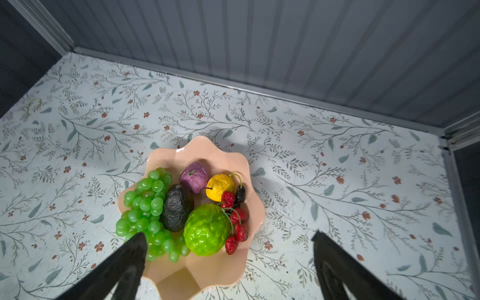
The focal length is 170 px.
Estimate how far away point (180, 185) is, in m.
0.29
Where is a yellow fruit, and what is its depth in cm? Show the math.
Location: (220, 182)
Edges: (207, 195), (230, 178)
Apparent size = sqrt((230 - 207)^2 + (195 - 178)^2) = 29 px
True size: about 5.2 cm
Depth = focal length * true size / apparent size = 170 * 5.2 / 29 = 30.5 cm
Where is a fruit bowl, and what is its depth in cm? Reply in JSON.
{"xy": [180, 279], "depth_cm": 26.4}
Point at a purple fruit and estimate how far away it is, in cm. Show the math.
Location: (194, 177)
Edges: (185, 168), (206, 186)
Apparent size = sqrt((206 - 185)^2 + (186 - 168)^2) = 28 px
True size: about 4.9 cm
Depth = focal length * true size / apparent size = 170 * 4.9 / 28 = 29.8 cm
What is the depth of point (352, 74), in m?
0.39
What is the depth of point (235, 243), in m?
0.27
